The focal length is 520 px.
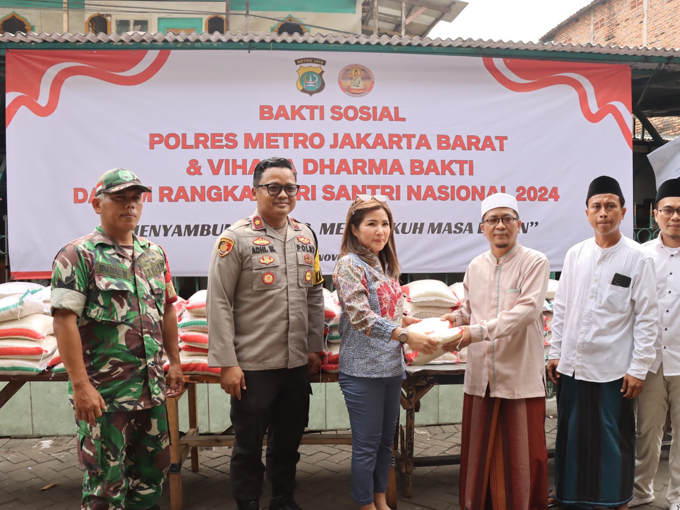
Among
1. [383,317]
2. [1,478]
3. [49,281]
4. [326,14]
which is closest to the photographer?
[383,317]

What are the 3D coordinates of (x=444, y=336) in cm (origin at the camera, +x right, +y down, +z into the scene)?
(53, 41, 265)

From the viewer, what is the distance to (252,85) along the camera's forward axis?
460 centimetres

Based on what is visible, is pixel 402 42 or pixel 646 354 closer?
pixel 646 354

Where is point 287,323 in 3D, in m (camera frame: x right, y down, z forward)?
(-0.27, 0.35, 2.70)

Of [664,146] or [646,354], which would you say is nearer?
[646,354]

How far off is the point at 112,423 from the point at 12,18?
11.5 meters

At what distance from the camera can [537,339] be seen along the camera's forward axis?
274cm

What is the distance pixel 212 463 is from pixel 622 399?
284 cm

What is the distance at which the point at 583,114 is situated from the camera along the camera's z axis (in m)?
4.85

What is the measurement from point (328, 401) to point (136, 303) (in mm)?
2642

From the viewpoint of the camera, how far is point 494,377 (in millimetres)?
2718

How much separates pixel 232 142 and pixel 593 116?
3.33 metres

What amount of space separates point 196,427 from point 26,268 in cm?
204

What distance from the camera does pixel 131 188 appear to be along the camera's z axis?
241 cm

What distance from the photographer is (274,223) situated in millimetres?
2776

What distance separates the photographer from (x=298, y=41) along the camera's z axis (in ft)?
14.7

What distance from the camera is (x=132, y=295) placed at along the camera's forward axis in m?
2.44

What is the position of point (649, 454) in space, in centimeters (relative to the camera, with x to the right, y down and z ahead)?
(188, 121, 316)

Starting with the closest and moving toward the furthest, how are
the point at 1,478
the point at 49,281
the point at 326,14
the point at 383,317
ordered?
the point at 383,317 → the point at 1,478 → the point at 49,281 → the point at 326,14

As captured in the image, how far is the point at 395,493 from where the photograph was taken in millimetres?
3232

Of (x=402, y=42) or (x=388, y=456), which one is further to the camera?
(x=402, y=42)

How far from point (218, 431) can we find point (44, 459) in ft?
4.43
